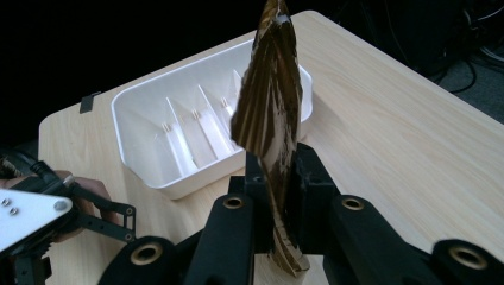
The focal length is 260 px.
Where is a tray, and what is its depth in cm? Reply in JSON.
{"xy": [134, 103], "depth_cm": 35.5}
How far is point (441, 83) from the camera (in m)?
1.247
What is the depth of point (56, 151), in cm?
42.1
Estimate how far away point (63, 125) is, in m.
0.457
